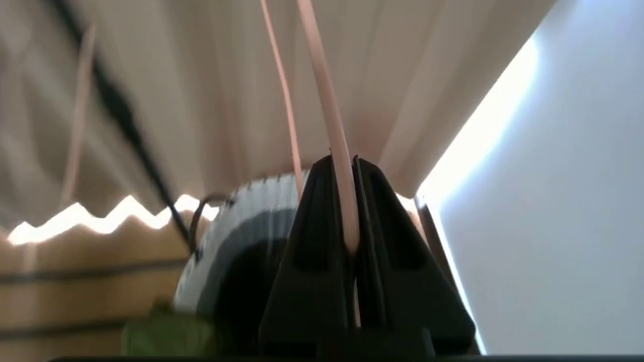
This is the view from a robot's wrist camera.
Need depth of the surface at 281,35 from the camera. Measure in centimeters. 66.4 centimeters
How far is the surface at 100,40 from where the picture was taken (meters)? 0.561 meters
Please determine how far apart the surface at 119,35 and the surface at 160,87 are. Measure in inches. 5.2 inches
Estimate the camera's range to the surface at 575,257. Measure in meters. 0.680 meters
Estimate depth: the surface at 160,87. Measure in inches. 26.8 inches
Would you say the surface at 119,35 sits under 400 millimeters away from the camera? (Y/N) N
